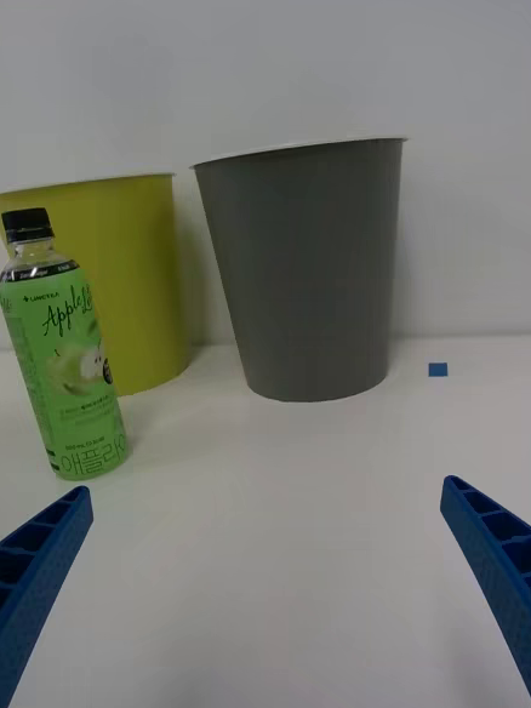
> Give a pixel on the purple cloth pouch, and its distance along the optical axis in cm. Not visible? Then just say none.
none
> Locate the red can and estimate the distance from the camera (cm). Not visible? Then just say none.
none
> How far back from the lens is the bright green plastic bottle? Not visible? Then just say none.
around 34.3 cm
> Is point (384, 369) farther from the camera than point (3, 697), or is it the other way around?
point (384, 369)
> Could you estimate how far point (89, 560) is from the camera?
around 29.1 cm
